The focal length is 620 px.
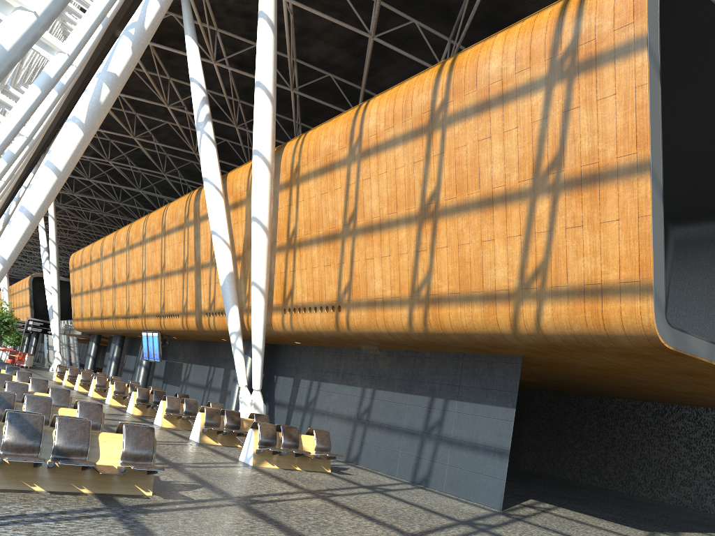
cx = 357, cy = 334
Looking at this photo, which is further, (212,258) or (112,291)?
(112,291)

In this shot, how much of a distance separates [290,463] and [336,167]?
6736mm

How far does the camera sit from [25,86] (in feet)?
55.5

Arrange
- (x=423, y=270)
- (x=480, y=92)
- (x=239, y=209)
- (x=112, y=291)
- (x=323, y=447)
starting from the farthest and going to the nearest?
(x=112, y=291) > (x=239, y=209) > (x=323, y=447) > (x=423, y=270) > (x=480, y=92)

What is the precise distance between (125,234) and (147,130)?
12.5 meters

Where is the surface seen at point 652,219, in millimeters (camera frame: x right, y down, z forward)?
(3902, -1526, 8141)

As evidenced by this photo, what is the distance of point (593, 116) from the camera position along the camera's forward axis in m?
8.72

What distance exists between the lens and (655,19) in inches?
320

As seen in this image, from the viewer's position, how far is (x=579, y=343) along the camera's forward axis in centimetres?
943

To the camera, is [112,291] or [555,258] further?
[112,291]

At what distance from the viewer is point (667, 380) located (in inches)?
483

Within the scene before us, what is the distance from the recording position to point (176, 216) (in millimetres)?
23292

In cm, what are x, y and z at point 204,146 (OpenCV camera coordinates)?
(-469, -580, 1891)

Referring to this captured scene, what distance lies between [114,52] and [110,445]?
32.4 ft

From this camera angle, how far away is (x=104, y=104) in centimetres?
1371

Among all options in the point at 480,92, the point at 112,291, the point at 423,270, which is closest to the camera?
the point at 480,92

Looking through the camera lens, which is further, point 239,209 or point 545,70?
point 239,209

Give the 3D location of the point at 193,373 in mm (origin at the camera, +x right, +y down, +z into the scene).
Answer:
(-7052, 1647, 26513)

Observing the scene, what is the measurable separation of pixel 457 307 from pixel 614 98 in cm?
422

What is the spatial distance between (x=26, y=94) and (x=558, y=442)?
72.1 ft

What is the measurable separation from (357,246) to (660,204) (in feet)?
22.2

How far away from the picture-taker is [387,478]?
46.1 feet

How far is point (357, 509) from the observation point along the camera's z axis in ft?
31.3
